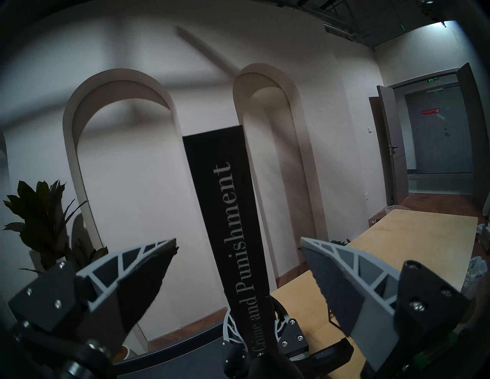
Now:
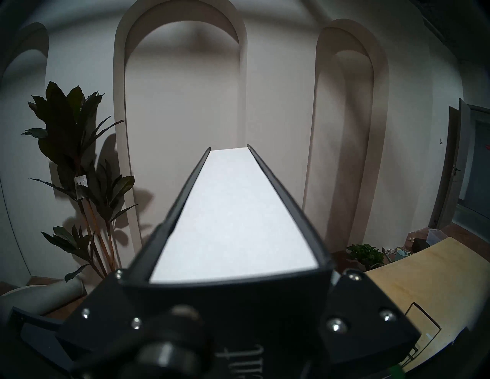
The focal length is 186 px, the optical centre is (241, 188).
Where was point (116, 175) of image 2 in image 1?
[90, 249]
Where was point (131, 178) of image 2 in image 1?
[105, 250]
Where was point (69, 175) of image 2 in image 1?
[51, 259]
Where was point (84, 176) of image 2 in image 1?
[64, 258]
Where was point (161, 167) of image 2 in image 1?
[129, 232]
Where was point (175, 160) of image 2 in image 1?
[140, 222]
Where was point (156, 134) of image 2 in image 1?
[117, 204]
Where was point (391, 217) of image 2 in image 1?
[345, 210]
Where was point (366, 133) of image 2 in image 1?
[297, 150]
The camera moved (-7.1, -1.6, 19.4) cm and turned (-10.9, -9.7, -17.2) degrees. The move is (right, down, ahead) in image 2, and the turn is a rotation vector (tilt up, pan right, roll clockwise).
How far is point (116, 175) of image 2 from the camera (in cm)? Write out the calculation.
Match in image 1: (90, 249)
Lens distortion: too large to triangulate
Depth by eye ≈ 110.0 cm
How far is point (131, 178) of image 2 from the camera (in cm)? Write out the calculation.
Match in image 1: (105, 250)
Lens distortion: too large to triangulate
Depth by eye ≈ 104.6 cm
